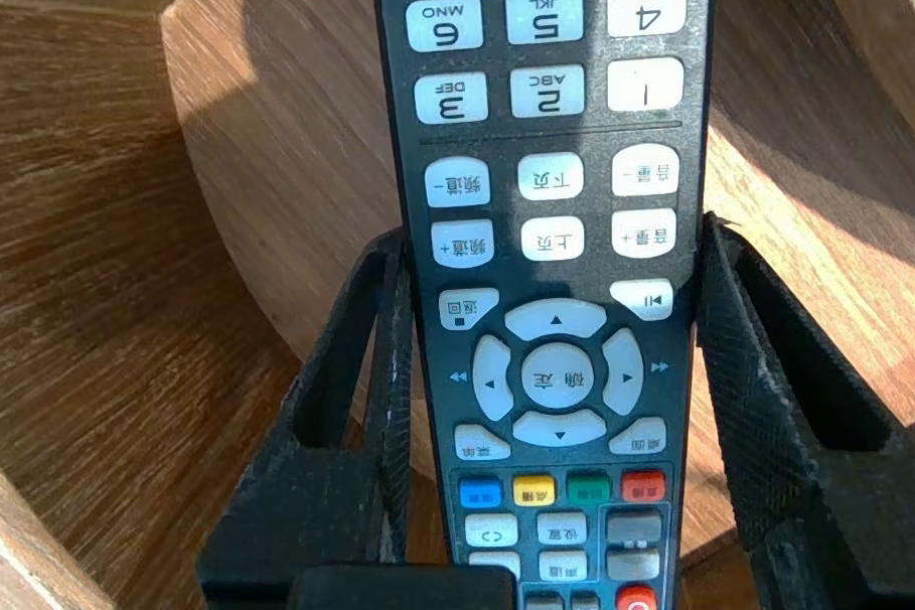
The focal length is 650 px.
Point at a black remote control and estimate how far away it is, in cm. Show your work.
Location: (551, 88)
Edges: (412, 247), (697, 247)
Span in pixels = 697 - 412 = 285 px
Real span ≈ 4.1 cm
Depth = focal length · real span / span in pixels = 650 · 4.1 / 285 = 9.4 cm
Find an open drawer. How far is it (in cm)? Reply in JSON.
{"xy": [275, 148], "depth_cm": 18.8}
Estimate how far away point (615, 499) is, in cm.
10.8
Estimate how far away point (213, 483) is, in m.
0.153
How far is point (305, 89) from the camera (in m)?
0.182
